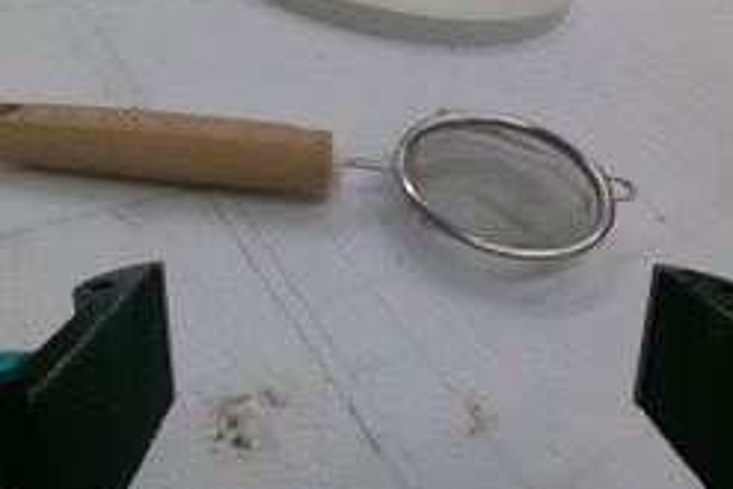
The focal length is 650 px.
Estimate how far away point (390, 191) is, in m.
0.21
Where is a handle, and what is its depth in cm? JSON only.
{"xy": [96, 140], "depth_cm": 18.5}
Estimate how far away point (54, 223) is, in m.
0.18
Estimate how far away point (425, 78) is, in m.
0.27
